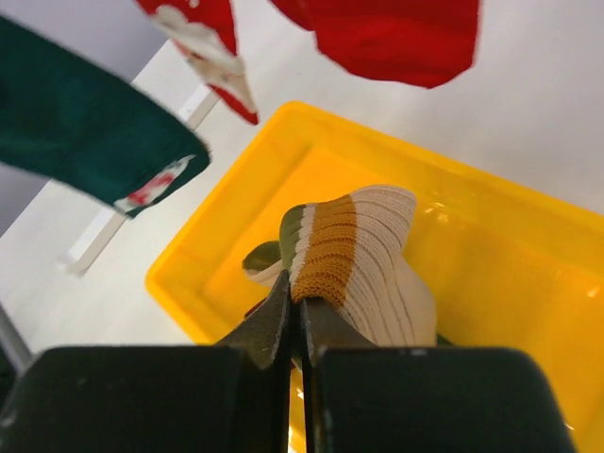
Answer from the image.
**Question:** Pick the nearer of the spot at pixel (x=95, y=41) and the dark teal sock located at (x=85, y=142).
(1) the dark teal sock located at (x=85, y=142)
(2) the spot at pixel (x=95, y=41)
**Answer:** (1) the dark teal sock located at (x=85, y=142)

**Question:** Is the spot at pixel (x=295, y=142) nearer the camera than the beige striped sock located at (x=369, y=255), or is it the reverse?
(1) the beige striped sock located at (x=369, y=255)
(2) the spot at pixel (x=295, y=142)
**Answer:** (1) the beige striped sock located at (x=369, y=255)

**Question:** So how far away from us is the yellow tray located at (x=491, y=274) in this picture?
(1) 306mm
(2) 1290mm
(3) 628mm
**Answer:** (1) 306mm

